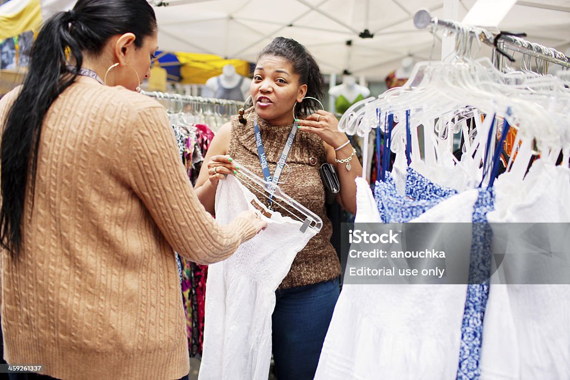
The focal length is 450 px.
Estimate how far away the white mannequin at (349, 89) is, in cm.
403.9
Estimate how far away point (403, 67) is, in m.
4.328
